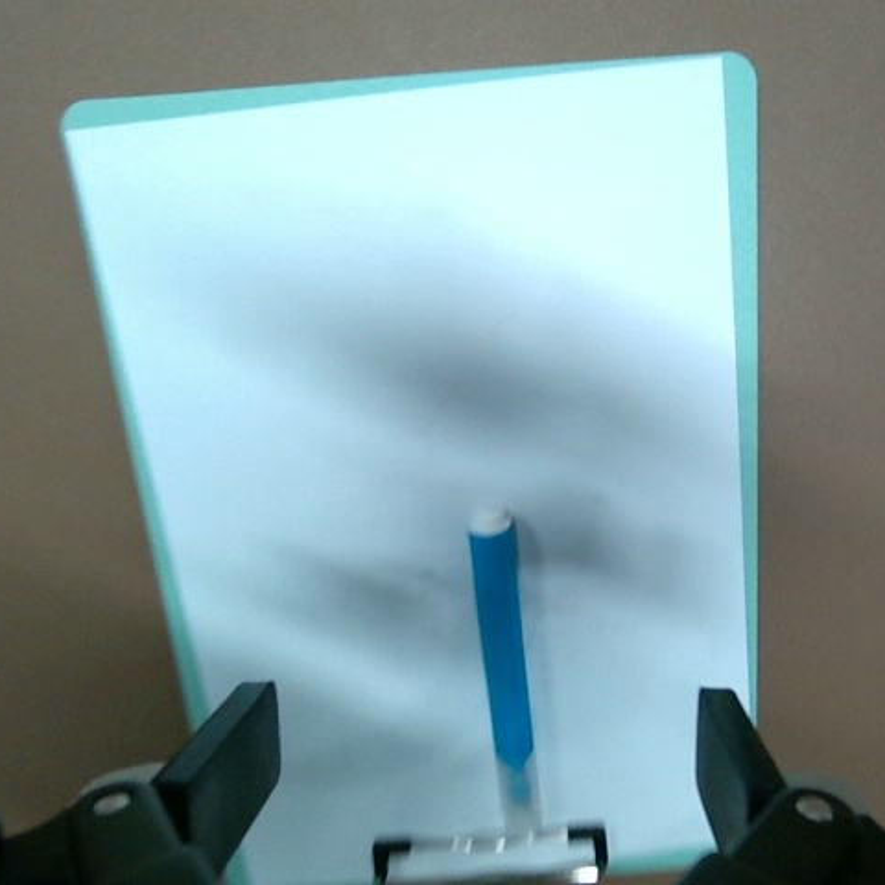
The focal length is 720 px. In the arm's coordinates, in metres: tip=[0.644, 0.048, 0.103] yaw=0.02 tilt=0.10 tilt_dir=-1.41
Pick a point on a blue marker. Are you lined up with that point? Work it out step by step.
Blue marker: at (493, 530)
Spot straight below the gripper: (503, 561)
Error right in the image: about -0.004 m
Error up in the image: about 0.010 m
Image right, in the arm's axes = (cos(yaw), sin(yaw)) = (cos(0.02), sin(0.02)) = (1.000, 0.020)
Image up, in the arm's axes = (-sin(yaw), cos(yaw)) = (-0.020, 1.000)
Move = error right * image right + error up * image up = -0.004 * (1.000, 0.020) + 0.010 * (-0.020, 1.000) = (-0.004, 0.010) m
Target = tip + move = (0.644, 0.048) + (-0.004, 0.010) = (0.640, 0.058) m
Length of the move = sqrt((-0.004)^2 + 0.010^2) = 0.011 m
Lined up (within 0.02 m)? 0.011 < 0.02, so yes
